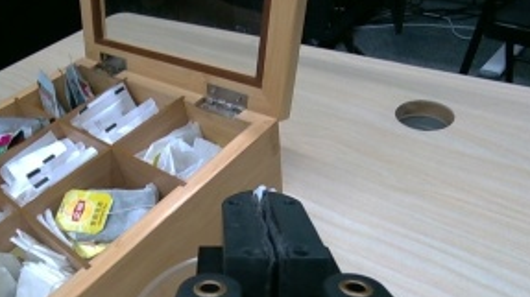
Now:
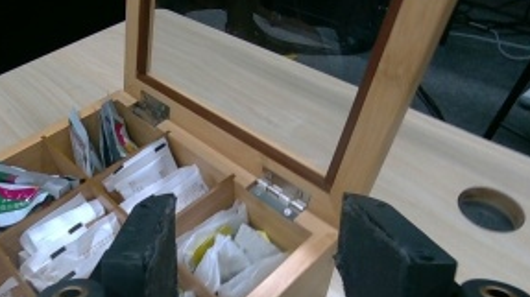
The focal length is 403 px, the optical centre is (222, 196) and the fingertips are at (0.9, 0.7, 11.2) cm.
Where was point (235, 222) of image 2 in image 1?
[189, 135]
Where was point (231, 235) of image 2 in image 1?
[186, 142]
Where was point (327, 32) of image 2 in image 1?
out of view
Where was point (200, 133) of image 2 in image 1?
[152, 73]
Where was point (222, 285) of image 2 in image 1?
[178, 172]
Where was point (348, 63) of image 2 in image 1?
out of view
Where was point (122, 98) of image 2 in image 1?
[85, 63]
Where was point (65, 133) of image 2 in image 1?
[36, 94]
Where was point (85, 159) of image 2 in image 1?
[54, 106]
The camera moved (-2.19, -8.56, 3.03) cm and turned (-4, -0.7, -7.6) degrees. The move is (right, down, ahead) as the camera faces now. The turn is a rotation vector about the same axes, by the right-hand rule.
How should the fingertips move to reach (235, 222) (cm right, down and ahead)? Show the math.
In image 1: (189, 135)
Lens distortion: small
With the camera's turn undone = (189, 135) rotated by (4, 0.7, 7.6) degrees = (204, 102)
Parallax in y = 102 - 222 = -120 px
Pixels from centre = 102 - 196 = -94 px
Depth = (focal length · move down - pixels from centre · move ahead) / parallax = (403 · (-8.56) - (-94) · 3.03) / (-120) = (-3449.68 - (-284.82)) / (-120) = -3164.86 / (-120) = 26.4 cm
Right of the camera = (x - centre x) · depth / focal length = (235 - 222) · 26.4 / 403 = 0.9 cm
Down from the camera = (y - centre y) · depth / focal length = (222 - 196) · 26.4 / 403 = 1.7 cm
Offset = (right, down, depth) - fingertips = (0.9, 1.7, 26.4) - (0.9, 0.7, 11.2) = (0.0, 1.0, 15.2) cm
Between the fingers? no
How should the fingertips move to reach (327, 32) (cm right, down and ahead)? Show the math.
In image 1: out of view, so can't triangulate
Estimated depth ≈ 21.3 cm
Right of the camera = (x - centre x) · depth / focal length = (327 - 222) · 21.3 / 403 = 5.5 cm
Down from the camera = (y - centre y) · depth / focal length = (32 - 196) · 21.3 / 403 = -8.7 cm
Offset = (right, down, depth) - fingertips = (5.5, -8.7, 21.3) - (0.9, 0.7, 11.2) = (4.6, -9.4, 10.1) cm
Between the fingers? no
